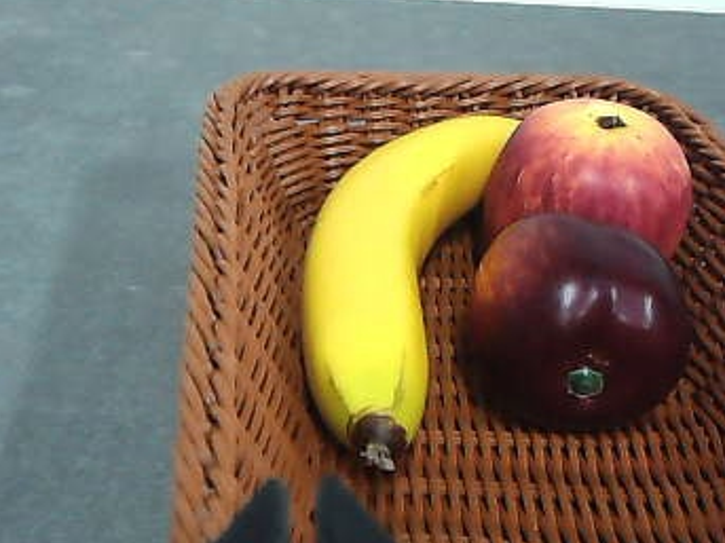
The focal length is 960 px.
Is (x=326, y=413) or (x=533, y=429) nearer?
(x=326, y=413)

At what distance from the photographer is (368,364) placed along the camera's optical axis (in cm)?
27.1

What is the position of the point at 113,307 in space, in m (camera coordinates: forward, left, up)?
(0.354, 0.093, -0.013)

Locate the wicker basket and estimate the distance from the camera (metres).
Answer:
(227, 317), 0.253 metres

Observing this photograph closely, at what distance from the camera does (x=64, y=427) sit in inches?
11.71

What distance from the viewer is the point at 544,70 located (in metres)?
0.609

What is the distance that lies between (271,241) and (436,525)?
0.381 feet

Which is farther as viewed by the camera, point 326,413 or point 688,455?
point 688,455

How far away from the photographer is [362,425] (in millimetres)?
259

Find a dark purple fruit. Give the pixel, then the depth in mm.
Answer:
(578, 322), 276 mm

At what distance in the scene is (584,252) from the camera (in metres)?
0.285

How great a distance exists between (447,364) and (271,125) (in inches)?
4.98

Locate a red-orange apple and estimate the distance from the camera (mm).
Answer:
[588,172], 323 mm

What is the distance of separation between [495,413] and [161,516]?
110mm

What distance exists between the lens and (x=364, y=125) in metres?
0.406

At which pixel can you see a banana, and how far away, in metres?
(383,286), 0.297 metres

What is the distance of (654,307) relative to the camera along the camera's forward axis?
11.02 inches

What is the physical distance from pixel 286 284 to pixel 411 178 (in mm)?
61

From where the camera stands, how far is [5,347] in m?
0.328

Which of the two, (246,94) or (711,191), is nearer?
(711,191)

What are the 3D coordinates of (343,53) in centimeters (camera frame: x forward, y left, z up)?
(60.8, 1.2, 13.8)
